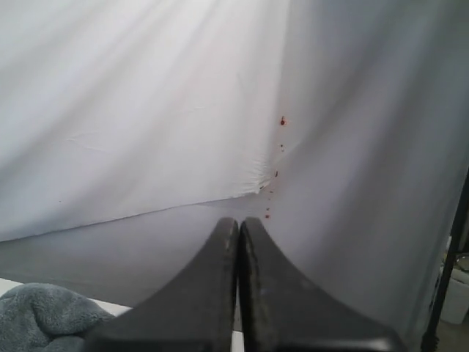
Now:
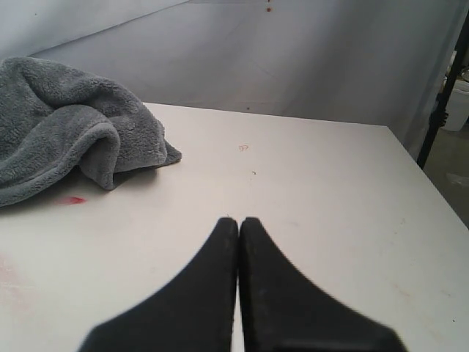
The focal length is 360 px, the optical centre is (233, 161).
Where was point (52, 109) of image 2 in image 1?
[48, 340]
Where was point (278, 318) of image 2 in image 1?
on the gripper
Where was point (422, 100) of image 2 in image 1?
[413, 318]
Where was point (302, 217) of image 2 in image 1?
out of view
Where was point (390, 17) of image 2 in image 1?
[376, 237]
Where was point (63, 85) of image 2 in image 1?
[65, 316]
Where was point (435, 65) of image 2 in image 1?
[423, 286]
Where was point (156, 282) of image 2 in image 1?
out of view
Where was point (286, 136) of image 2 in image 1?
out of view
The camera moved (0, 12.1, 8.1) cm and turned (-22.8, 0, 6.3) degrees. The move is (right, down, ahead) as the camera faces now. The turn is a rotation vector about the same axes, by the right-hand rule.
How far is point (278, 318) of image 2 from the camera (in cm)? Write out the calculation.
Same point in image 1: it moves with the camera, so can't triangulate
Depth by eye ≈ 6.0 cm
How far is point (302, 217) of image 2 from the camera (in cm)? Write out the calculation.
Same point in image 1: out of view, so can't triangulate
Depth by eye ≈ 44.2 cm
